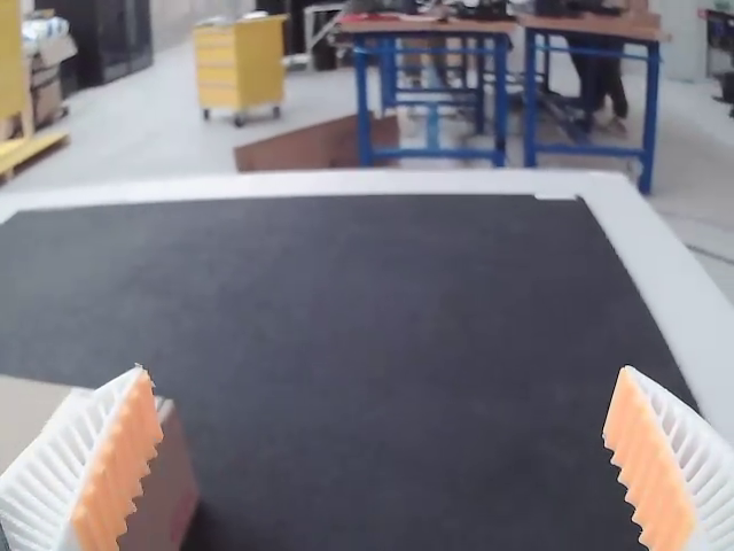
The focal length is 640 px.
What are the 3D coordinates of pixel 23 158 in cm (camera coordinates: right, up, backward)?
(-267.9, 99.2, -399.8)

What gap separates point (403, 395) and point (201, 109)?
496.8cm

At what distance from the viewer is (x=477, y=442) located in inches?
17.99

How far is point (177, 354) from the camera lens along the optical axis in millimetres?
576

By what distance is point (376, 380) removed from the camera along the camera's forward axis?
21.06 inches

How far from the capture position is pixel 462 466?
0.435m

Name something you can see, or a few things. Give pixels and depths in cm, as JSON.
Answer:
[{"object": "box", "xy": [173, 488], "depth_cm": 36.2}]

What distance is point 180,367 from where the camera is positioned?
555 mm

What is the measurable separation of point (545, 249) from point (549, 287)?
0.336 ft

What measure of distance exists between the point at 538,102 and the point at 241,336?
3.863m

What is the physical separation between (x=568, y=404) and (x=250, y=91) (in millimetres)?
4128

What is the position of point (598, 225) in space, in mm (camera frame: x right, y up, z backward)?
(308, 88, -827)

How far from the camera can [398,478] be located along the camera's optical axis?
42.7cm

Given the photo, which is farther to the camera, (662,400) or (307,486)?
(307,486)

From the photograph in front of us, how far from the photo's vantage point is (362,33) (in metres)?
2.538

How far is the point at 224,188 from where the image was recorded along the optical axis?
1.029 metres

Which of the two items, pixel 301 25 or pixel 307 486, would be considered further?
pixel 301 25

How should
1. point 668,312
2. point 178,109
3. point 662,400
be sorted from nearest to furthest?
point 662,400, point 668,312, point 178,109
